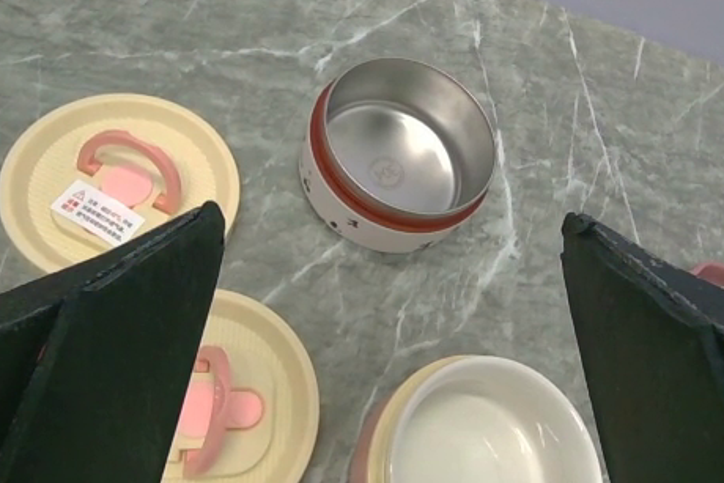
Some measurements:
Query: If this photo were rotated 360 degrees, which side would the white-lined bowl at <488, 446> be on, right or left?
Result: Right.
Query: Panning which way, right or left, would bring the white-lined bowl at <488, 446> through the centre of the view before it exits?
Result: Right.
